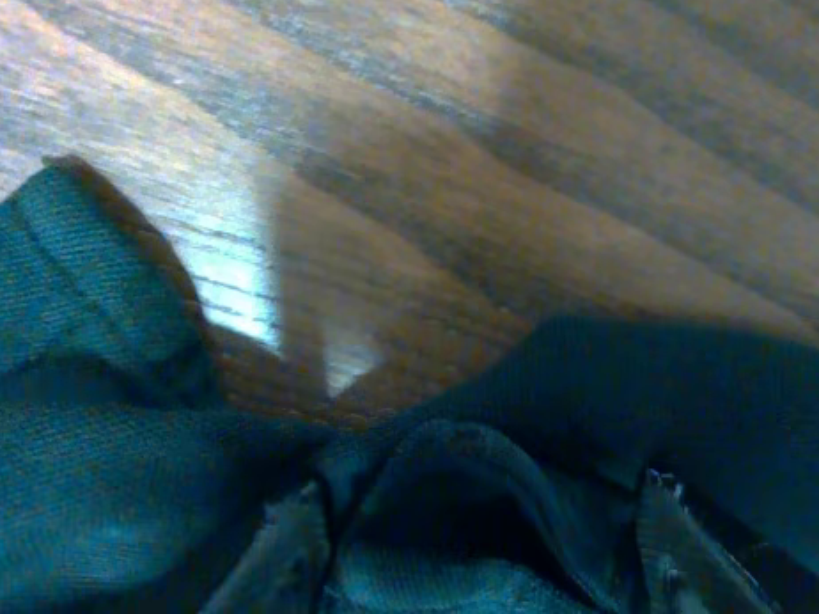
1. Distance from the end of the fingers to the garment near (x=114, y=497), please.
About 2.1 inches straight-line.
